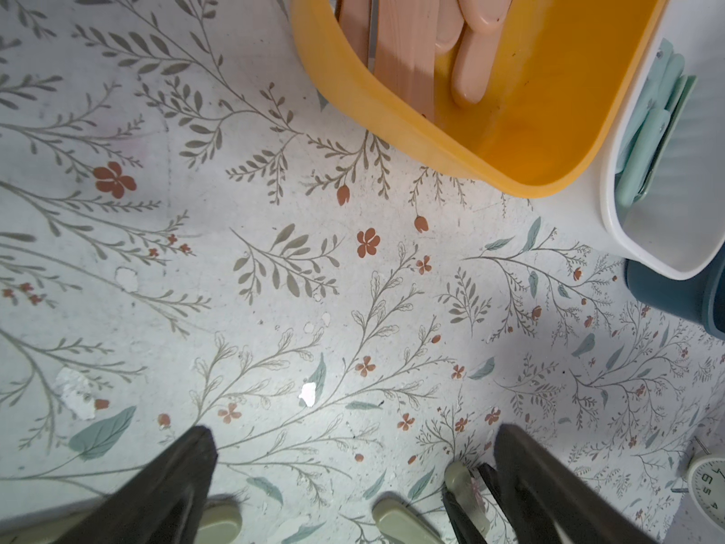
Euclidean pixel (x=178, y=145)–pixel (x=71, y=188) (cm) ... 4.6
depth of pixel (x=456, y=212) (cm) ... 20.3
nearer of pixel (x=563, y=335) and pixel (x=178, y=145) ... pixel (x=178, y=145)
Distance (pixel (x=147, y=388), pixel (x=563, y=335)) (cm) ... 31.4
camera depth of pixel (x=345, y=451) (cm) ... 21.6
nearer item, pixel (x=71, y=188) vs pixel (x=147, y=388) ... pixel (x=71, y=188)
est. distance pixel (x=456, y=212) to pixel (x=345, y=451) (cm) ... 17.3
